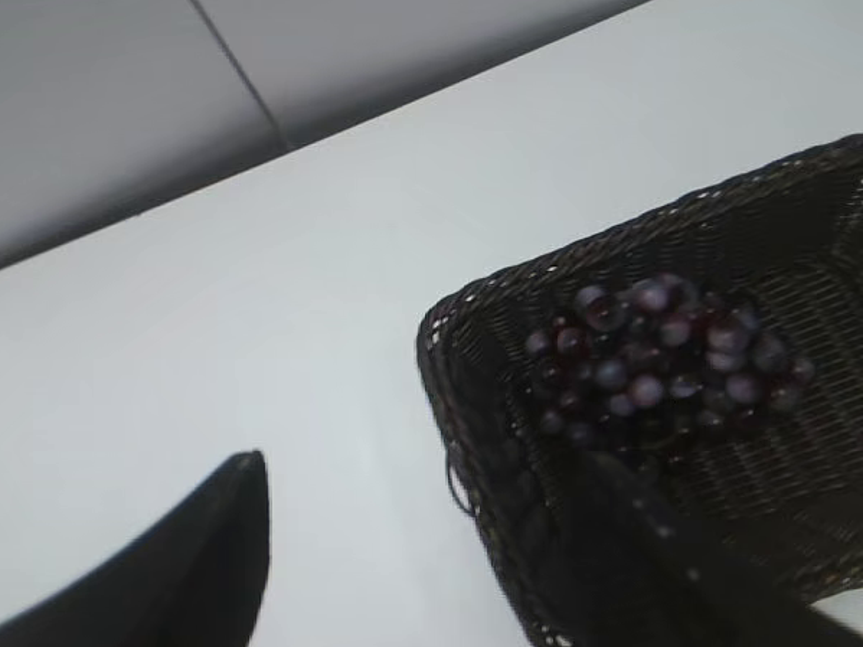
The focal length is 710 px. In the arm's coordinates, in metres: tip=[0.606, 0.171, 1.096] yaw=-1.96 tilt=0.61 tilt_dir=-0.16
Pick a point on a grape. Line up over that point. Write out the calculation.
Grape: pixel (654, 362)
Spot straight below the gripper: (484, 493)
Offset right in the image ≈ 0.090 m
Offset up in the image ≈ 0.068 m
Image right, in the arm's axes = (cos(yaw), sin(yaw)) = (cos(-1.96), sin(-1.96)) = (-0.379, -0.925)
Image up, in the arm's axes = (-sin(yaw), cos(yaw)) = (0.925, -0.379)
Move = offset right × image right + offset up × image up = 0.090 × (-0.379, -0.925) + 0.068 × (0.925, -0.379) = (0.029, -0.109) m
Goal = tip + move = (0.606, 0.171) + (0.029, -0.109) = (0.635, 0.062) m
Length of the move = √(0.029² + (-0.109)²) = 0.113 m
Lined up to begin with (within 0.02 m)? 0.113 ≥ 0.02, so no
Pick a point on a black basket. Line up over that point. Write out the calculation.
Black basket: pixel (467, 424)
Spot straight below the gripper: (484, 493)
Offset right in the image ≈ -0.008 m
Offset up in the image ≈ 0.032 m
Image right, in the arm's axes = (cos(yaw), sin(yaw)) = (cos(-1.96), sin(-1.96)) = (-0.379, -0.925)
Image up, in the arm's axes = (-sin(yaw), cos(yaw)) = (0.925, -0.379)
Move = offset right × image right + offset up × image up = -0.008 × (-0.379, -0.925) + 0.032 × (0.925, -0.379) = (0.033, -0.005) m
Goal = tip + move = (0.606, 0.171) + (0.033, -0.005) = (0.639, 0.166) m
Length of the move = √(0.033² + (-0.005)²) = 0.033 m
Lined up to begin with (within 0.02 m)? 0.033 ≥ 0.02, so no
